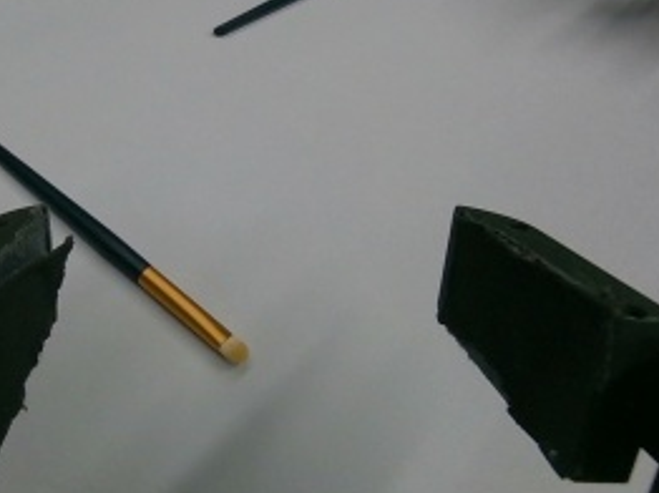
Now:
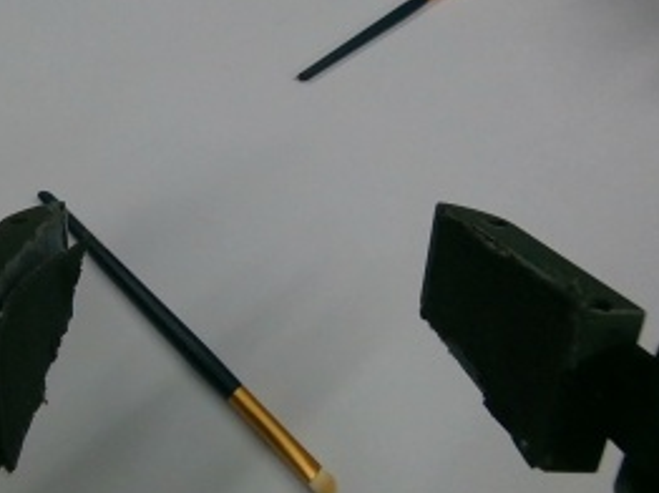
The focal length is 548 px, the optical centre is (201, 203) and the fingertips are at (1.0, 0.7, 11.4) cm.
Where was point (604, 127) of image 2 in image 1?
[511, 76]
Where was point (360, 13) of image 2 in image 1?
out of view
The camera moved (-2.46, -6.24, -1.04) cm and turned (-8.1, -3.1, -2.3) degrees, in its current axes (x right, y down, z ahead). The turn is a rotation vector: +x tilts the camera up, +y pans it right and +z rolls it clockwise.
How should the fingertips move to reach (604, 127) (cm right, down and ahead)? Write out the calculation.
Match in image 1: (511, 76)
Lens distortion: small
Without the rotation = (511, 76) rotated by (8.1, 3.1, 2.3) degrees = (573, -1)
Parallax in y = -1 - 127 = -128 px
Pixels from centre = -1 - 203 = -204 px
Depth = (focal length * move down - pixels from centre * move ahead) / parallax = (548 * (-6.24) - (-204) * (-1.04)) / (-128) = (-3419.52 - 212.16) / (-128) = -3631.68 / (-128) = 28.4 cm
Right of the camera ≈ 21.1 cm
Down from the camera ≈ -4.0 cm
From the fingertips = (right, down, depth) - fingertips = (21.1, -4.0, 28.4) - (1.0, 0.7, 11.4) = (20.1, -4.7, 17.0) cm
Is that point where the fingertips would close? no
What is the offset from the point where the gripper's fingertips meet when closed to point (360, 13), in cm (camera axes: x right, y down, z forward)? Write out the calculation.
Match in image 1: out of view, so can't triangulate
Estimated depth ≈ 31.4 cm
Right of the camera = (x - centre x) * depth / focal length = (360 - 201) * 31.4 / 548 = 9.1 cm
Down from the camera = (y - centre y) * depth / focal length = (13 - 203) * 31.4 / 548 = -10.9 cm
From the fingertips = (right, down, depth) - fingertips = (9.1, -10.9, 31.4) - (1.0, 0.7, 11.4) = (8.1, -11.6, 20.0) cm
Is that point where the fingertips would close? no
